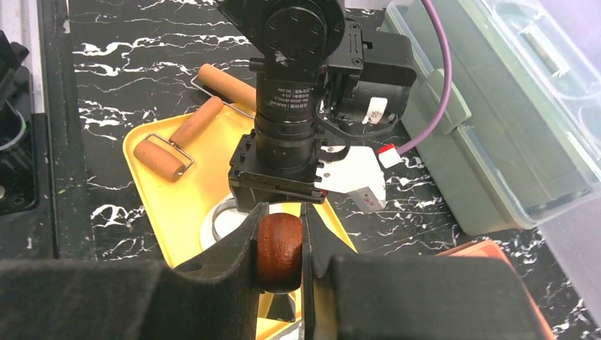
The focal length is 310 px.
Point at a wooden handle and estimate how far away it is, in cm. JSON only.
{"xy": [197, 122], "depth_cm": 40.8}
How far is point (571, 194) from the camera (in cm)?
37.2
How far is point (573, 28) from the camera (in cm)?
49.2
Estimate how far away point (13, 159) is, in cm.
34.6
